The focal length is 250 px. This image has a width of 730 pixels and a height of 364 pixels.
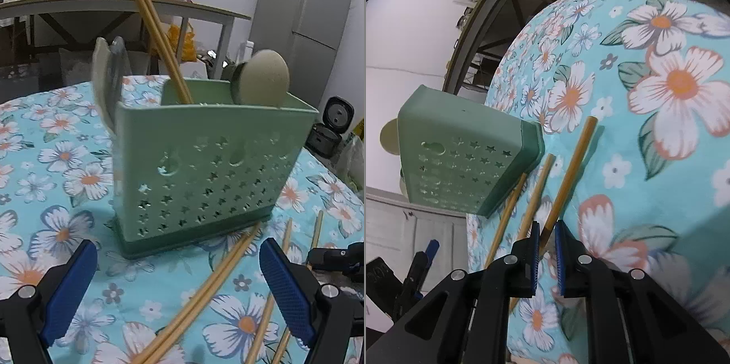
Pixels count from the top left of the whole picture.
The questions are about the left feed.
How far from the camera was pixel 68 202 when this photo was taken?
245 mm

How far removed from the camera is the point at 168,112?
0.14 meters

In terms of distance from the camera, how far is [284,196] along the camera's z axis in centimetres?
31.7

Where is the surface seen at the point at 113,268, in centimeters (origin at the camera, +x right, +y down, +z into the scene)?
(-6.0, 7.5, 20.0)

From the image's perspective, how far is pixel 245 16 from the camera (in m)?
0.69

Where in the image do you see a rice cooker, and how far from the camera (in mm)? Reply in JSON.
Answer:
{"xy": [333, 124], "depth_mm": 1579}

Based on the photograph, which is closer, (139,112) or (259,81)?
(139,112)

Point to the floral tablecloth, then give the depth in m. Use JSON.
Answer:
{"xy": [26, 180], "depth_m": 0.252}

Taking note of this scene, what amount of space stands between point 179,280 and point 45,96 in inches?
17.12

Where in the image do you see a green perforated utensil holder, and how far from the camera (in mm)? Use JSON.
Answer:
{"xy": [209, 172], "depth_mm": 191}

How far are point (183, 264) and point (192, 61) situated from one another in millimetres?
1786

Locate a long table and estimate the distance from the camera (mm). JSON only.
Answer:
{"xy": [82, 5], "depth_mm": 571}

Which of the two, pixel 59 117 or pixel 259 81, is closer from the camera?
pixel 259 81

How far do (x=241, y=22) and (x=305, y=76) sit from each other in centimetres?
79.1

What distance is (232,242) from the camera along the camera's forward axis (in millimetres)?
245

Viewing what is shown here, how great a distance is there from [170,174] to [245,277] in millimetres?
125

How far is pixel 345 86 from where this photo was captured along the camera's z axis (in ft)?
5.86

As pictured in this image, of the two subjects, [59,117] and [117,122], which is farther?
[59,117]

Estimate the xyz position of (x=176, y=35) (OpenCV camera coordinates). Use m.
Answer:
(-0.043, -1.114, 1.636)

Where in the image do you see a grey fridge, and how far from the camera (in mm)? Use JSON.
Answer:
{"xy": [305, 17], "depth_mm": 1401}

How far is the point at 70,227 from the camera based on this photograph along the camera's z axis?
0.22 metres

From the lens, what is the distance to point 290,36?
1551 millimetres

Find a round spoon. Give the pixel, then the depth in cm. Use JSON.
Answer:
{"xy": [264, 77], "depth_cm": 18.2}
